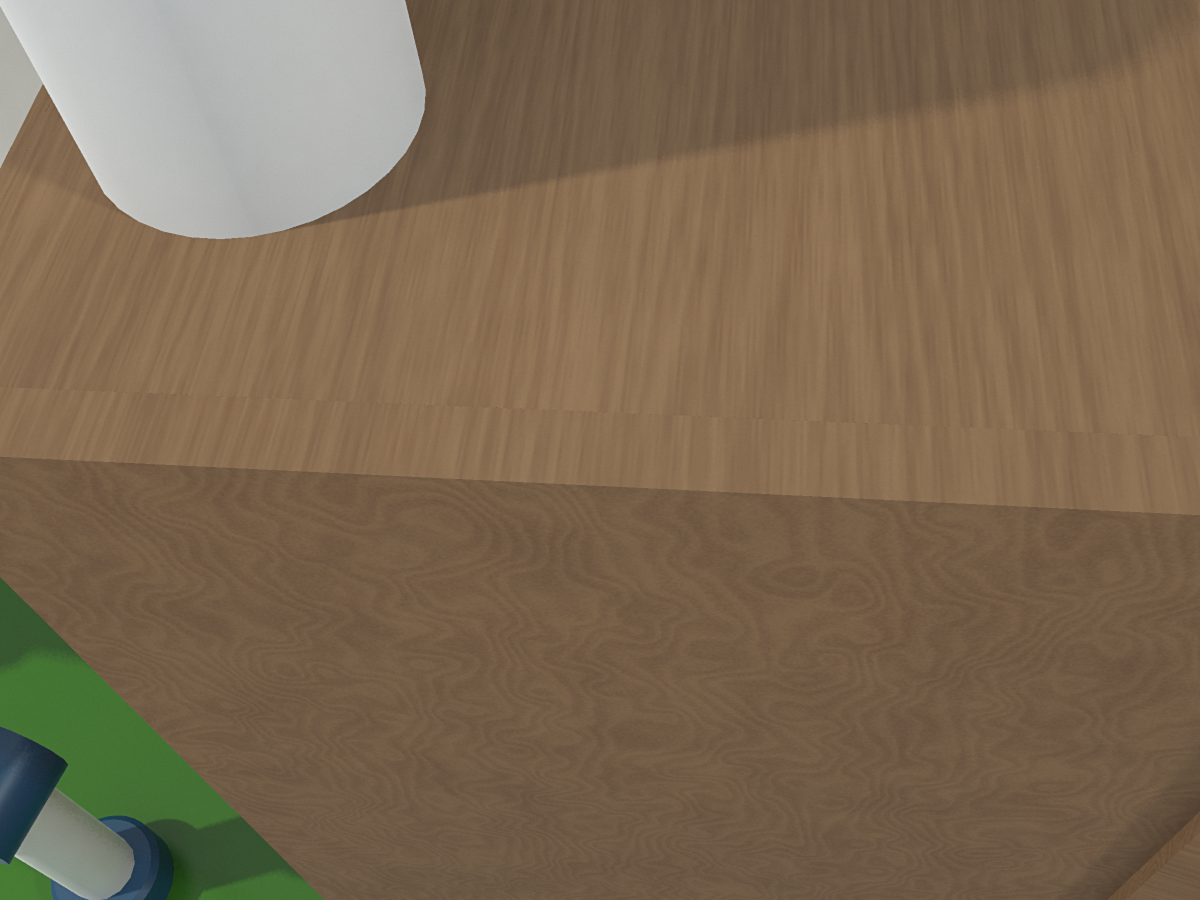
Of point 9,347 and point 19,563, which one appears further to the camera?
point 19,563

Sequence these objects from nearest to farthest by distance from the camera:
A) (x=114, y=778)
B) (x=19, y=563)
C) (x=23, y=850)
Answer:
(x=19, y=563) → (x=23, y=850) → (x=114, y=778)

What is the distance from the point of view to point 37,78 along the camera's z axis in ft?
8.293

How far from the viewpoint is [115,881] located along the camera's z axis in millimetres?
795

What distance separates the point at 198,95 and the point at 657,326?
3.66 inches

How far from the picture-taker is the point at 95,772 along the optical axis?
0.886m

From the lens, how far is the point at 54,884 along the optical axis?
809 millimetres

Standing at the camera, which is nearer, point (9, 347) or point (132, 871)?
point (9, 347)

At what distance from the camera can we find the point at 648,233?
0.249 m

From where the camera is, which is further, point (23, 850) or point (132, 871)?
point (132, 871)

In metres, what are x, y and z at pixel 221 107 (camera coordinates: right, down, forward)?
(-0.069, -0.063, 0.230)

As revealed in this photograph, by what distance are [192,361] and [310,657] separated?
86 mm

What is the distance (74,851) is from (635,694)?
578 mm

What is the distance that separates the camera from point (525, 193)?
0.258 m

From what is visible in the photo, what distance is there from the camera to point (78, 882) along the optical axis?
0.768 metres

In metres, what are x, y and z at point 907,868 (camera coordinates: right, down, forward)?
(0.095, 0.130, 0.389)

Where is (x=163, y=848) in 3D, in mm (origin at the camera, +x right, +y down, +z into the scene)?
(-289, 264, 833)

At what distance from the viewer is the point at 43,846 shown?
71.6cm

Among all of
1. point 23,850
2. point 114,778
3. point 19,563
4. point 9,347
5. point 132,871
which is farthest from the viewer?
point 114,778

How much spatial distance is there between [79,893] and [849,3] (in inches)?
29.05

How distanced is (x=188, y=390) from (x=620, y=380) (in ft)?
0.266

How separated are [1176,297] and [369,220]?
0.513 ft

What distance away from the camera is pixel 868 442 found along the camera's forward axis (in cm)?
21.8
